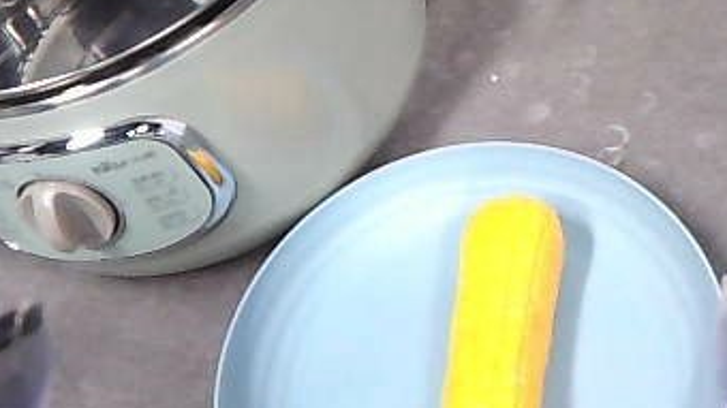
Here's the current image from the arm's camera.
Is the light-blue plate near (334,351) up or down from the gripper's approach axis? You'd move down.
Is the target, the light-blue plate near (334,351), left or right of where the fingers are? The answer is left.
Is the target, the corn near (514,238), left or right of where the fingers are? The answer is right.
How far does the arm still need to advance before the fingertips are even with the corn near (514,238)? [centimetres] Still 21.8 centimetres.
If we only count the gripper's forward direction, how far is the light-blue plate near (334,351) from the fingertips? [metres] Around 0.231 metres forward.
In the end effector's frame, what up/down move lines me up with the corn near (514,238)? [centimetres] The gripper should go 9.6 centimetres down.
